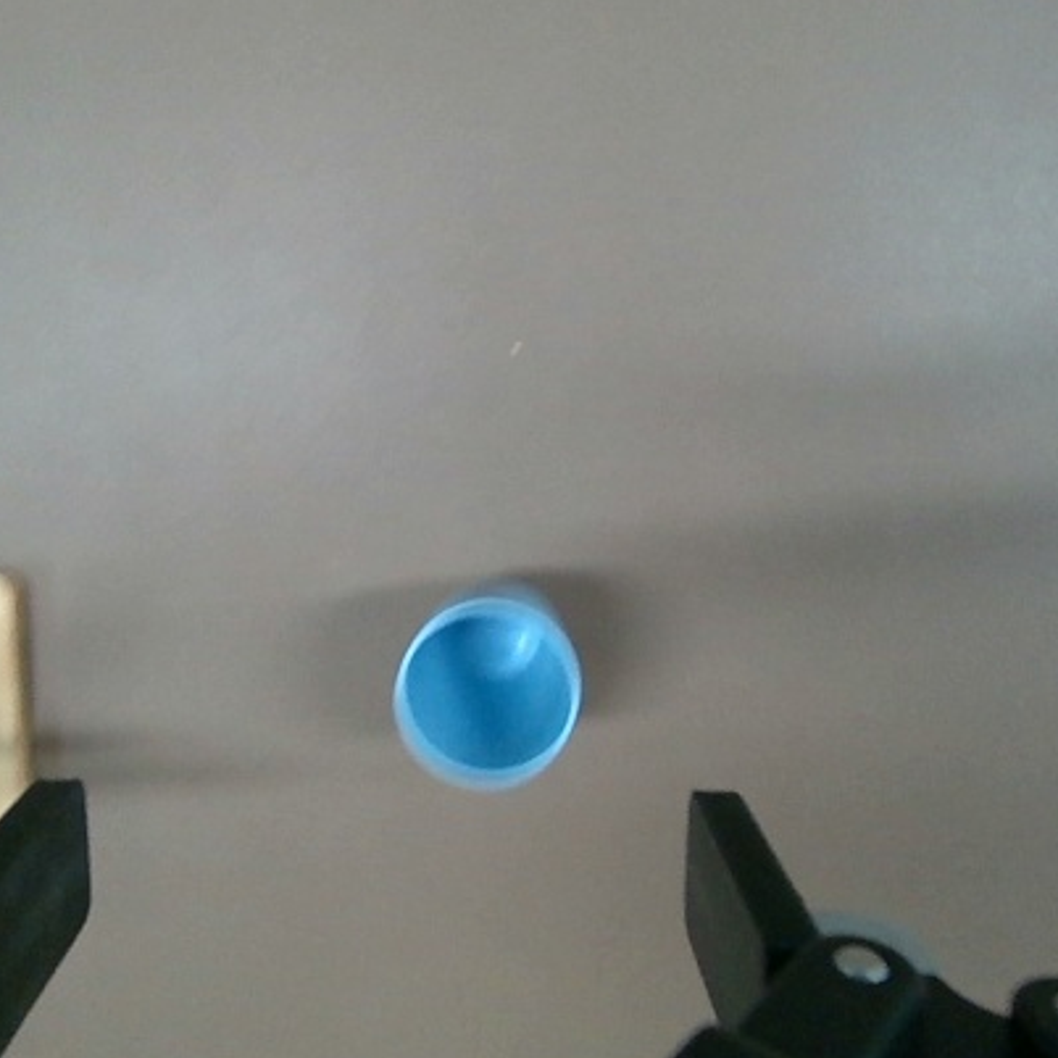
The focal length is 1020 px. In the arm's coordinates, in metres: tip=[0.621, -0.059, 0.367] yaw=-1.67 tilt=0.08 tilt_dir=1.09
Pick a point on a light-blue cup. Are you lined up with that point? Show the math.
Light-blue cup: pixel (488, 675)
Where the gripper would land: (486, 537)
Offset right in the picture ≈ 0.000 m
Offset up in the picture ≈ -0.073 m
Picture right, in the arm's axes = (cos(yaw), sin(yaw)) = (cos(-1.67), sin(-1.67)) = (-0.099, -0.995)
Picture up, in the arm's axes = (-sin(yaw), cos(yaw)) = (0.995, -0.099)
Move = offset right * picture right + offset up * picture up = 0.000 * (-0.099, -0.995) + (-0.073) * (0.995, -0.099) = (-0.073, 0.007) m
Goal = tip + move = (0.621, -0.059) + (-0.073, 0.007) = (0.548, -0.052) m
Length of the move = sqrt((-0.073)^2 + 0.007^2) = 0.073 m
Lined up (within 0.02 m)? 0.073 >= 0.02, so no
